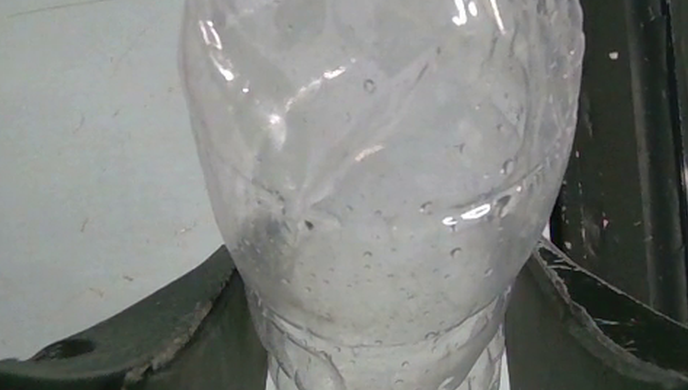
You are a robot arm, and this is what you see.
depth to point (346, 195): 0.075 m.
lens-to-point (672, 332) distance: 0.078 m.
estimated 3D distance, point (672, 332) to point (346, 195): 0.046 m.
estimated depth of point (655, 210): 0.295 m.
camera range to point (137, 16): 0.341 m.
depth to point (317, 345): 0.094 m.
